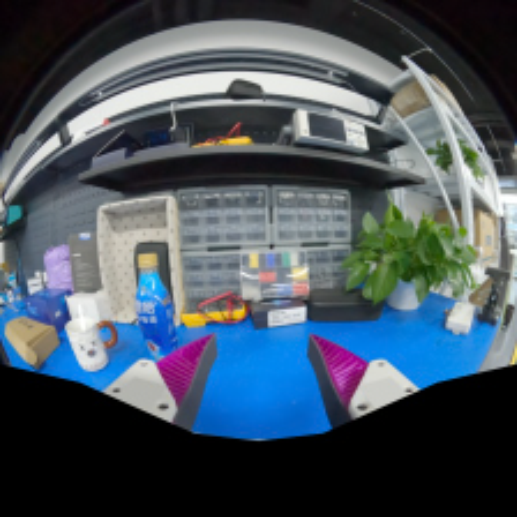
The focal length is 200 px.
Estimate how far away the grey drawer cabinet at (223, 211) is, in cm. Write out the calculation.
Actual size ~ 17.4 cm
Edge pixels: (223, 188), (223, 245)
Apparent size = 245 - 188 = 57 px
Distance from the camera = focal length * actual size / apparent size = 200 * 17.4 / 57 = 61.1 cm
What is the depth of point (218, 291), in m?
0.607
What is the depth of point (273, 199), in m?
0.590
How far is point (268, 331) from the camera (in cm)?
47.6
